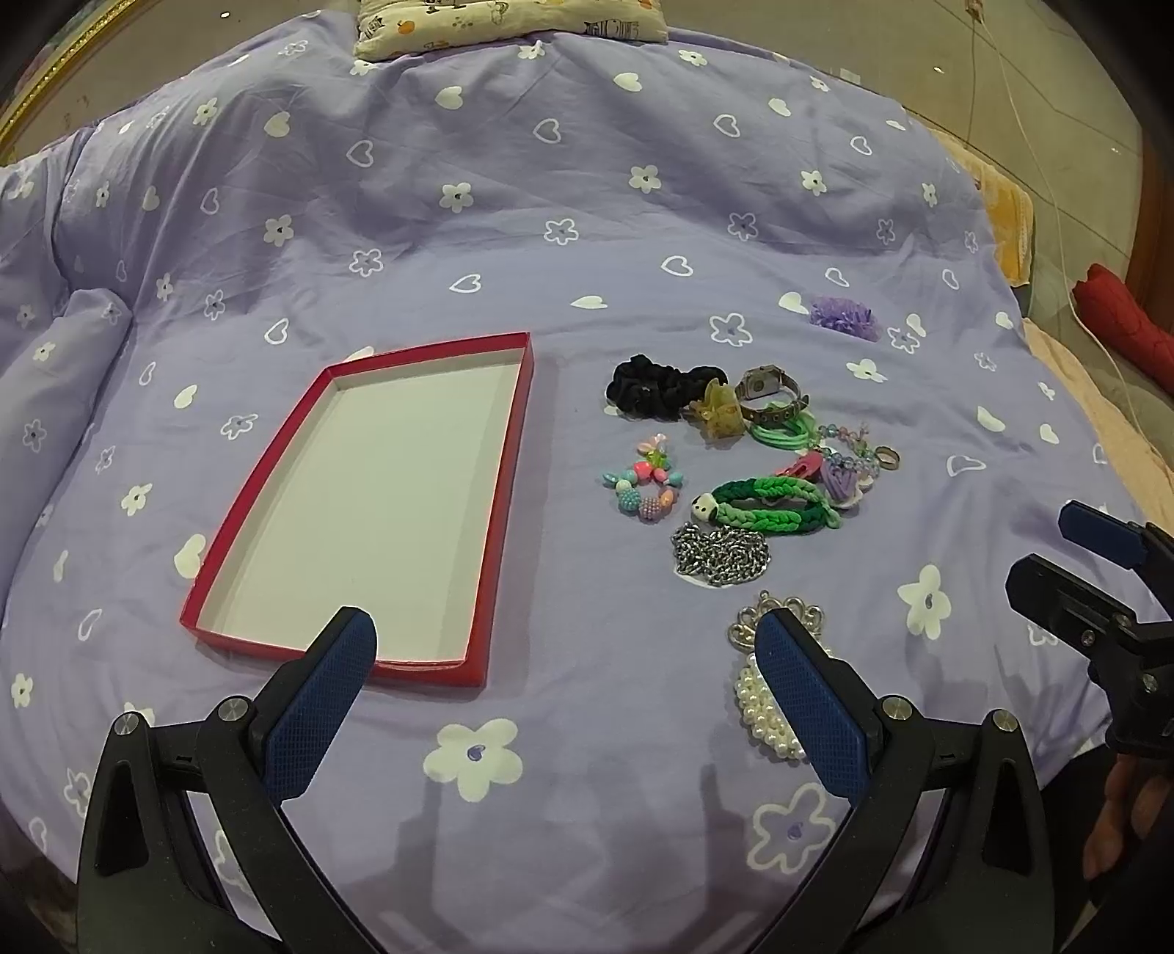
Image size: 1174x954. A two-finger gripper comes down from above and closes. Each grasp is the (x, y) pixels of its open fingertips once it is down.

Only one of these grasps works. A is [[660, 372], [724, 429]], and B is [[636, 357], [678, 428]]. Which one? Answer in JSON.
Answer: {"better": "B", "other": "slips"}

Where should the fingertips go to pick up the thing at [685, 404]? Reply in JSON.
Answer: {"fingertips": [[657, 426], [679, 366]]}

